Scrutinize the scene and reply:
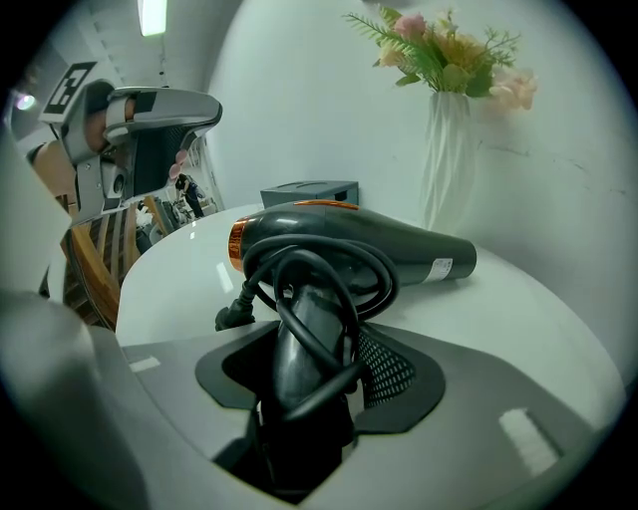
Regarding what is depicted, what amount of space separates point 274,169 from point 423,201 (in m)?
0.656

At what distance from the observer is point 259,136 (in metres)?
0.620

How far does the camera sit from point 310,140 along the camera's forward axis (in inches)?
16.03

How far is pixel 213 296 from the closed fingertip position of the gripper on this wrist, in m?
0.169

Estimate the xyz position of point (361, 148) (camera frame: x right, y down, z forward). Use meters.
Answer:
(0.097, -0.237, 0.305)

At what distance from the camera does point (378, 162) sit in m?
0.292

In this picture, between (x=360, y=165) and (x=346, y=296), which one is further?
(x=360, y=165)

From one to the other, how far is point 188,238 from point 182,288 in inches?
12.17

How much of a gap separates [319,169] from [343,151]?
0.359 feet

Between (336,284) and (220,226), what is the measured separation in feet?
1.669

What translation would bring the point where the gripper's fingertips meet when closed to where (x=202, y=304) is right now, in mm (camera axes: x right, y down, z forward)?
(-159, 24, 70)

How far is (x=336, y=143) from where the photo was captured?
0.347m

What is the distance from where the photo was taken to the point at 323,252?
10.3cm

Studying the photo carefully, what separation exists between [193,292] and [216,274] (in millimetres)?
49

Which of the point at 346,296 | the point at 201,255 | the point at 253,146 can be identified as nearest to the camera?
the point at 346,296

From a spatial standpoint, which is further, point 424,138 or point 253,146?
point 253,146

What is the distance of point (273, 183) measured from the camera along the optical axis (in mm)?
704

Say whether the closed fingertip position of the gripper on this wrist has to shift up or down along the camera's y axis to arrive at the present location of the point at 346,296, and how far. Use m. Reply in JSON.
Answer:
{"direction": "up", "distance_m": 0.022}

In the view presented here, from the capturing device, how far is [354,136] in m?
0.302

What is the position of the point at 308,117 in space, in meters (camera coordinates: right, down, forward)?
(-0.034, -0.403, 0.365)

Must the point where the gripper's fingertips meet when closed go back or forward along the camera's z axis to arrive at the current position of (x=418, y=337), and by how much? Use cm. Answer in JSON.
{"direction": "back", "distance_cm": 3.6}

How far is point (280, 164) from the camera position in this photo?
58.7 cm

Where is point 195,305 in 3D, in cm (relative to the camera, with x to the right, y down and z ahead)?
(-18.0, 8.0, 17.5)

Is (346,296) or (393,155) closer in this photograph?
(346,296)

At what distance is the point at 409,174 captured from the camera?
0.255 metres

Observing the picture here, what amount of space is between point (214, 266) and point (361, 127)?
1.400ft

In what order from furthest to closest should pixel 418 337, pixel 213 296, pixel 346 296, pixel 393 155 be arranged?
pixel 393 155
pixel 213 296
pixel 346 296
pixel 418 337
